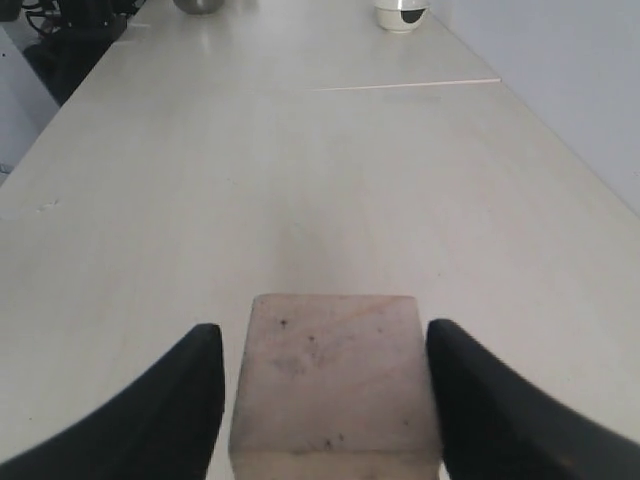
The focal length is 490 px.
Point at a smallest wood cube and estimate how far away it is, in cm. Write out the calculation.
Pixel: (336, 405)
Edge pixels: (238, 387), (430, 387)
Size in the image = 430 - 238 = 192 px
Actual size ≈ 3.9 cm
Depth = focal length · actual size / size in the image = 490 · 3.9 / 192 = 10.0 cm
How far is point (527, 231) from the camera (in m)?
0.503
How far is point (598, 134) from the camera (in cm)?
57.8
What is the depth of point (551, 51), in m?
0.660
